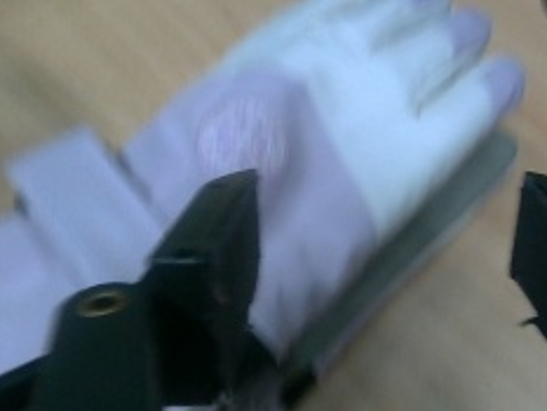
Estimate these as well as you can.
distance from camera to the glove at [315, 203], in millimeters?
Estimated at 160mm.
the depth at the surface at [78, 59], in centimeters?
Looks like 29.1cm.
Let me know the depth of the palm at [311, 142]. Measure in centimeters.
The depth is 16.7cm.
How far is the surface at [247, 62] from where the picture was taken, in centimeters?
Close to 18.6cm.
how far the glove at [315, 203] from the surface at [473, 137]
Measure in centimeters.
About 6.2cm.
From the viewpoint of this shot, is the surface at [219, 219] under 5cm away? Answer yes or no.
No
